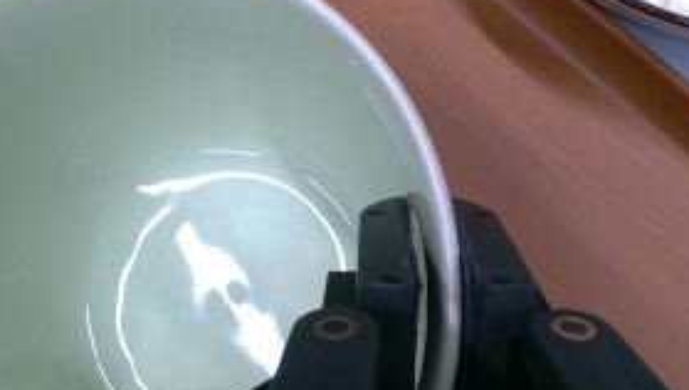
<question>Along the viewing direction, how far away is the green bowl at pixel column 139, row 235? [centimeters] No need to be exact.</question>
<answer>That's 14 centimeters.</answer>
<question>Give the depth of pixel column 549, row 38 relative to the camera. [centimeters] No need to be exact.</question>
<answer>Roughly 14 centimeters.</answer>
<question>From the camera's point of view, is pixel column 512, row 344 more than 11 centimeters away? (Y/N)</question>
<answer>N</answer>
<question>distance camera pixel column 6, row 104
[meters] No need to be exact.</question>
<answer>Pixel column 6, row 104 sits about 0.10 meters away.</answer>
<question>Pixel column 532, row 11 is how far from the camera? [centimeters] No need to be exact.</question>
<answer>Approximately 14 centimeters.</answer>
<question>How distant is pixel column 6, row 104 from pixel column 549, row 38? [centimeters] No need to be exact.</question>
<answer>Somewhere around 13 centimeters.</answer>
